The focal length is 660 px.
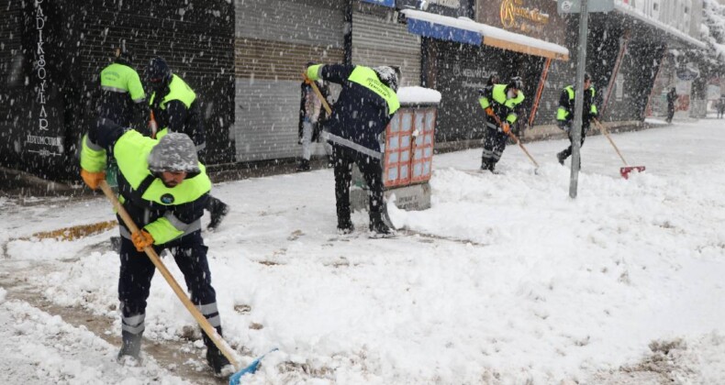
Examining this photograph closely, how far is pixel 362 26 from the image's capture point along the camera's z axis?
13297 mm

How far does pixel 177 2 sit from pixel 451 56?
8.21m

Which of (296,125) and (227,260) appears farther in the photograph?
(296,125)

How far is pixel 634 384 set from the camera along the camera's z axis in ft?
11.6

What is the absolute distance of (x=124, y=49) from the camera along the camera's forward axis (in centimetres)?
900

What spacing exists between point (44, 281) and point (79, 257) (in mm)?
706

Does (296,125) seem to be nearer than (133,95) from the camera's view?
No

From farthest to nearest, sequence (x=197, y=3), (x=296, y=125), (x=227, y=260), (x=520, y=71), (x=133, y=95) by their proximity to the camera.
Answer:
(x=520, y=71), (x=296, y=125), (x=197, y=3), (x=133, y=95), (x=227, y=260)

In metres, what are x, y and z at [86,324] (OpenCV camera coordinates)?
(-1.74, 0.83, 4.15)

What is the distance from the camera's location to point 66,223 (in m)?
6.45

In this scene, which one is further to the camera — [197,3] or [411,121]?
[197,3]

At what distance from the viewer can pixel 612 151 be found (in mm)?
15430

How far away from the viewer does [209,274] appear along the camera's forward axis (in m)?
3.60

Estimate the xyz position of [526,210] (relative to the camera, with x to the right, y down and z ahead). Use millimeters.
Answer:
(1883, 206, 7562)

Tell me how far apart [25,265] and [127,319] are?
2.26 metres

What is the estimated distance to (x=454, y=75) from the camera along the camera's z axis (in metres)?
16.5

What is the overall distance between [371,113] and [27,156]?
18.6 feet

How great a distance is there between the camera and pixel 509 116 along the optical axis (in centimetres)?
1065

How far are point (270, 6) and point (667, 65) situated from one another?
38002 mm

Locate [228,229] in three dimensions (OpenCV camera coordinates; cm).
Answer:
(-133, 37, 652)

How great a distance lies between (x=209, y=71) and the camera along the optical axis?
10.4m

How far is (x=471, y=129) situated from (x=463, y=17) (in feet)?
10.1

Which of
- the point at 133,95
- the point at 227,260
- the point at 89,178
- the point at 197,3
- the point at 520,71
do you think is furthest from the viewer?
the point at 520,71
